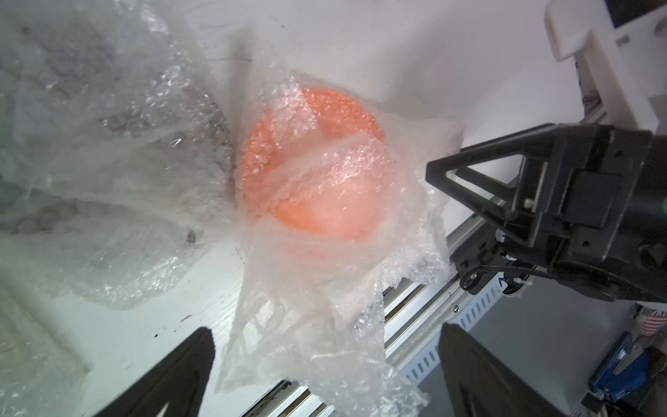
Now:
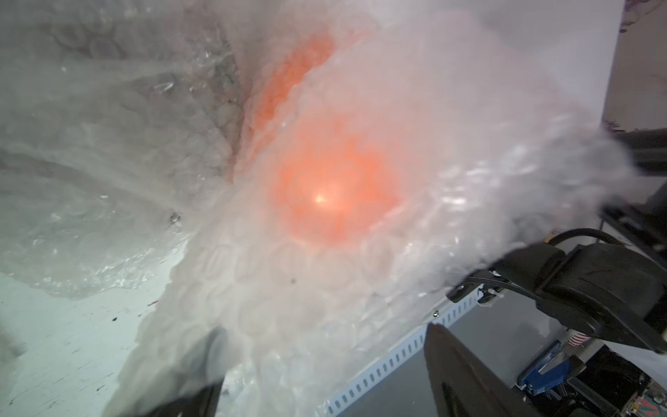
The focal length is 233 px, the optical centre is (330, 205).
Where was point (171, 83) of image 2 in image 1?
[180, 139]
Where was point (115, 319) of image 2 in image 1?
[156, 336]
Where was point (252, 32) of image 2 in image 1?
[234, 93]
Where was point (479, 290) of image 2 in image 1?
[501, 279]
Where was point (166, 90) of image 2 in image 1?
[177, 144]
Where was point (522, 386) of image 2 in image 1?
[597, 392]
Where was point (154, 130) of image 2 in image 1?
[171, 171]
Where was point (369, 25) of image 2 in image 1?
[322, 66]
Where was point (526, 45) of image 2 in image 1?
[468, 46]
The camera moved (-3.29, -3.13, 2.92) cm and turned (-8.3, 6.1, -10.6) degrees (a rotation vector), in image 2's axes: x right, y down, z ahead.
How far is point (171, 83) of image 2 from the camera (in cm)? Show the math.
Same point in image 1: (180, 139)
Lens distortion: small, but non-square pixels can throw off triangulation
Estimated depth ~ 11.7 cm
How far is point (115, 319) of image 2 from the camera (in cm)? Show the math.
Same point in image 1: (156, 336)
Lens distortion: small, but non-square pixels can throw off triangulation
Estimated depth ~ 16.9 cm
